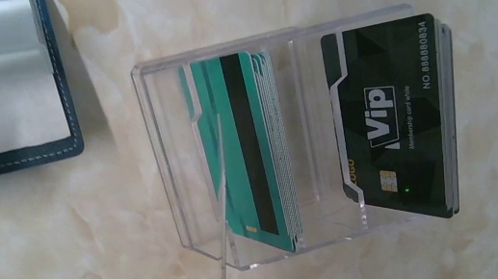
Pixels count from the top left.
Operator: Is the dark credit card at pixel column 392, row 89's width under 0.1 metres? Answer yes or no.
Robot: yes
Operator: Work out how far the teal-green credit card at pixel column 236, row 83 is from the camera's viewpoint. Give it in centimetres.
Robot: 16.1 centimetres
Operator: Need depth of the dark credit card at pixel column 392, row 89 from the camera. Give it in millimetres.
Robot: 168 millimetres
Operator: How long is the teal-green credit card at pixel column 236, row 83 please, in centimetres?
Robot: 9.2 centimetres
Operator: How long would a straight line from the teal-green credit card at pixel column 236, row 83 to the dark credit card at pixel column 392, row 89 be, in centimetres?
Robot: 7.0 centimetres
